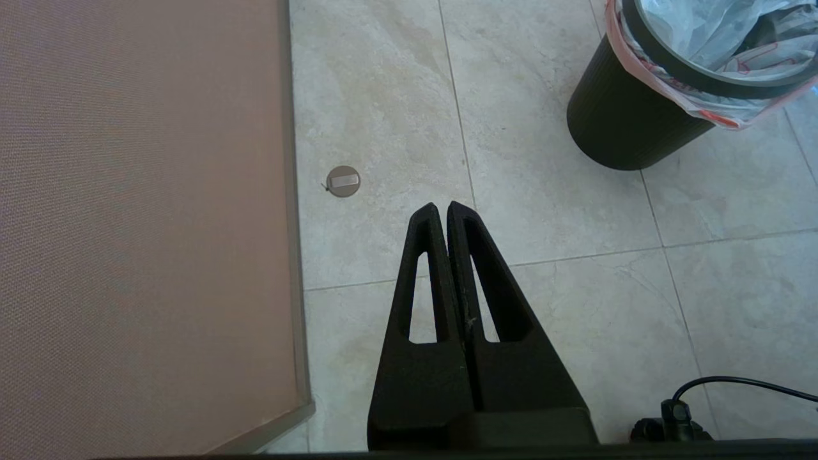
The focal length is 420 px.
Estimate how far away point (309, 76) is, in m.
0.789
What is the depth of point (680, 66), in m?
0.467
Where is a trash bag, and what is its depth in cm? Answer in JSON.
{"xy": [748, 39], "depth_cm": 54.6}
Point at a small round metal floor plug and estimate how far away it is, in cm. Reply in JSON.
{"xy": [342, 186], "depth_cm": 73.2}
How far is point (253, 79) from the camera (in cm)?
57.1
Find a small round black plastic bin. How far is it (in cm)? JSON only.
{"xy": [629, 125], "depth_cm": 61.0}
